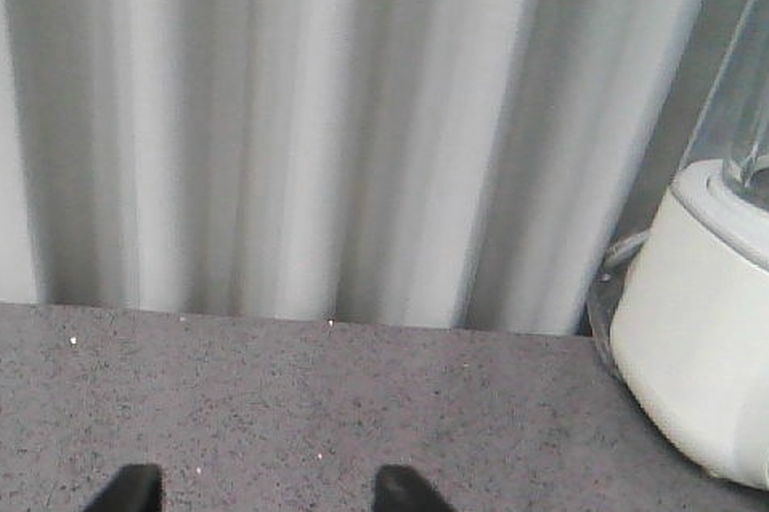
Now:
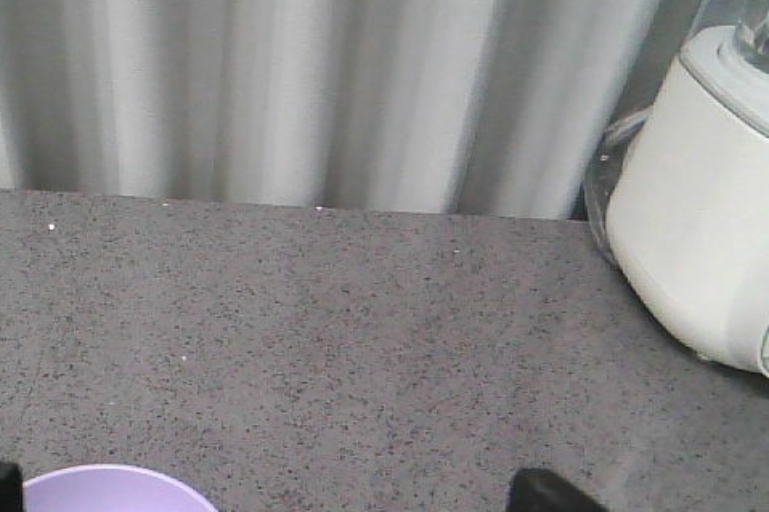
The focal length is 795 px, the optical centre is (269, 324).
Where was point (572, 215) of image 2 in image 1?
[578, 330]
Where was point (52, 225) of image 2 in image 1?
[73, 339]
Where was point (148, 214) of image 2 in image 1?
[166, 328]
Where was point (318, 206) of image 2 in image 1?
[330, 320]
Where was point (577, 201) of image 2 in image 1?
[582, 316]
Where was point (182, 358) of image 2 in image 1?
[197, 470]
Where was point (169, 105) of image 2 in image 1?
[188, 226]
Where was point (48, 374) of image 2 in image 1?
[66, 486]
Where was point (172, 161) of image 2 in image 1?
[190, 277]
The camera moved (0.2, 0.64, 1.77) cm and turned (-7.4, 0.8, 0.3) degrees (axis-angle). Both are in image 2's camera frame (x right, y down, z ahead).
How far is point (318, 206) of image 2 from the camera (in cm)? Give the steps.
Match in image 1: (330, 320)
Lens distortion: small
Corrected for the turn = (330, 320) rotated by (7.4, -0.8, -0.3) degrees = (319, 216)
Shift in y = 216 - 206 = 10 px
Pixels from centre = 216 - 324 = -108 px
Depth = (focal length * move down - pixels from centre * move ahead) / shift = (795 * 0.64 - (-108) * 1.77) / 10 = (508.8 - (-191.16)) / 10 = 699.96 / 10 = 70.0 cm
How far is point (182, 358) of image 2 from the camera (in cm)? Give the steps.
Match in image 1: (197, 470)
Lens distortion: small
Corrected for the turn = (197, 470) rotated by (7.4, -0.8, -0.3) degrees = (187, 366)
Shift in y = 366 - 358 = 8 px, too small to triangulate
Depth ~ 52.9 cm
